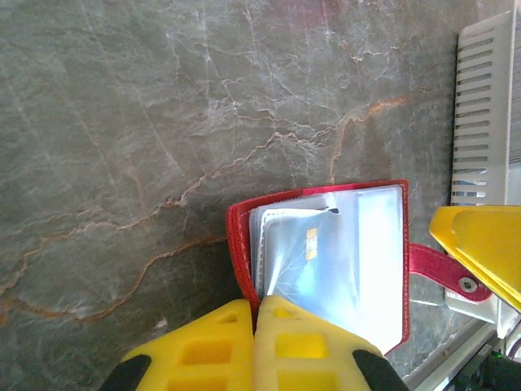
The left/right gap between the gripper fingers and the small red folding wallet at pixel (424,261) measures 9.9 centimetres to the right.
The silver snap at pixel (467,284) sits 13.7 centimetres from the gripper's fingertips.
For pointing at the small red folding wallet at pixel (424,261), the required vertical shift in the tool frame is down.
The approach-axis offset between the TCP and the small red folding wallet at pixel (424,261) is 8.9 centimetres.
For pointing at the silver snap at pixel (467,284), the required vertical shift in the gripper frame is down.
